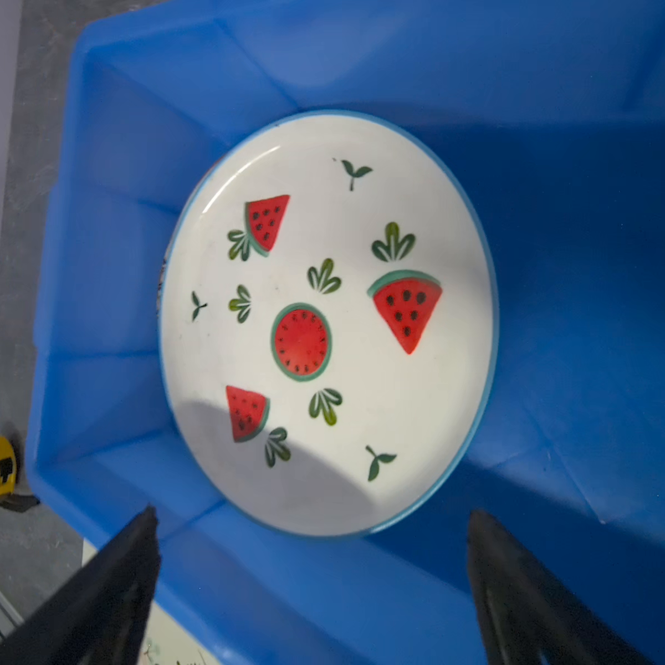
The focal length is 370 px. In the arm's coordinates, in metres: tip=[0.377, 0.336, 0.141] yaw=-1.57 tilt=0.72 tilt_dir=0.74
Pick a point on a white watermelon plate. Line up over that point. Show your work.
White watermelon plate: at (327, 322)
Where the gripper would land: (398, 454)
Offset right in the image ~ -0.040 m
Offset up in the image ~ 0.054 m
Image right, in the arm's axes = (cos(yaw), sin(yaw)) = (cos(-1.57), sin(-1.57)) = (0.001, -1.000)
Image up, in the arm's axes = (-sin(yaw), cos(yaw)) = (1.000, 0.001)
Move = offset right * image right + offset up * image up = -0.040 * (0.001, -1.000) + 0.054 * (1.000, 0.001) = (0.054, 0.040) m
Goal = tip + move = (0.377, 0.336) + (0.054, 0.040) = (0.431, 0.376) m
Length of the move = sqrt(0.054**2 + 0.040**2) = 0.067 m
Lined up already (within 0.02 m)? 0.067 >= 0.02, so no
